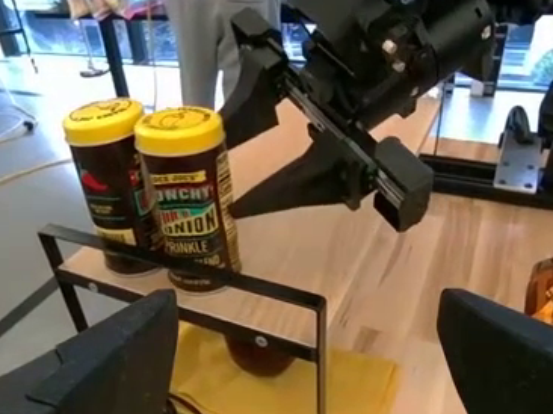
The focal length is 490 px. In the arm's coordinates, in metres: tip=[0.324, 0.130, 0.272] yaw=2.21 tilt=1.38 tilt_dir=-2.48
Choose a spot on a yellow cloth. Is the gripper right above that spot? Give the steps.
Yellow cloth: at (259, 408)
Spot straight below the gripper: below the picture
Error right in the picture ≈ -0.028 m
Error up in the picture ≈ 0.187 m
Picture right, in the arm's axes = (cos(yaw), sin(yaw)) = (cos(2.21), sin(2.21)) = (-0.597, 0.803)
Picture up, in the arm's axes = (-sin(yaw), cos(yaw)) = (-0.803, -0.597)
Move = error right * picture right + error up * picture up = -0.028 * (-0.597, 0.803) + 0.187 * (-0.803, -0.597) = (-0.133, -0.134) m
Goal = tip + move = (0.324, 0.130) + (-0.133, -0.134) = (0.191, -0.004) m
Length of the move = sqrt((-0.133)^2 + (-0.134)^2) = 0.189 m
Lined up (within 0.02 m)? 0.189 >= 0.02, so no
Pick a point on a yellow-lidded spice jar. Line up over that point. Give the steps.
Yellow-lidded spice jar: at (97, 124)
Spot straight below the gripper: below the picture
Error right in the picture ≈ -0.101 m
Error up in the picture ≈ 0.181 m
Picture right, in the arm's axes = (cos(yaw), sin(yaw)) = (cos(2.21), sin(2.21)) = (-0.597, 0.803)
Picture up, in the arm's axes = (-sin(yaw), cos(yaw)) = (-0.803, -0.597)
Move = error right * picture right + error up * picture up = -0.101 * (-0.597, 0.803) + 0.181 * (-0.803, -0.597) = (-0.085, -0.189) m
Goal = tip + move = (0.324, 0.130) + (-0.085, -0.189) = (0.239, -0.059) m
Length of the move = sqrt((-0.085)^2 + (-0.189)^2) = 0.207 m
Lined up already (within 0.02 m)? 0.207 >= 0.02, so no
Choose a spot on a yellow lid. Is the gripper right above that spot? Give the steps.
Yellow lid: at (182, 130)
Spot straight below the gripper: below the picture
Error right in the picture ≈ -0.050 m
Error up in the picture ≈ 0.162 m
Picture right, in the arm's axes = (cos(yaw), sin(yaw)) = (cos(2.21), sin(2.21)) = (-0.597, 0.803)
Picture up, in the arm's axes = (-sin(yaw), cos(yaw)) = (-0.803, -0.597)
Move = error right * picture right + error up * picture up = -0.050 * (-0.597, 0.803) + 0.162 * (-0.803, -0.597) = (-0.100, -0.137) m
Goal = tip + move = (0.324, 0.130) + (-0.100, -0.137) = (0.224, -0.007) m
Length of the move = sqrt((-0.100)^2 + (-0.137)^2) = 0.170 m
Lined up (within 0.02 m)? 0.170 >= 0.02, so no
